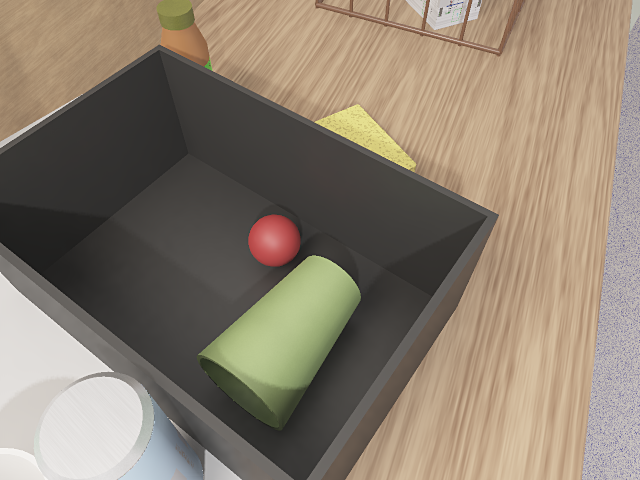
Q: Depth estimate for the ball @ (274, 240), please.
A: roughly 40.6 cm
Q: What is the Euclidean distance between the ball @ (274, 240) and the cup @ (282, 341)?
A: roughly 10.3 cm
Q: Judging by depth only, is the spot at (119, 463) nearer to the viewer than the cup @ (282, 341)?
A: yes
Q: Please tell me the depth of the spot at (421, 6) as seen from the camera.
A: roughly 65.2 cm
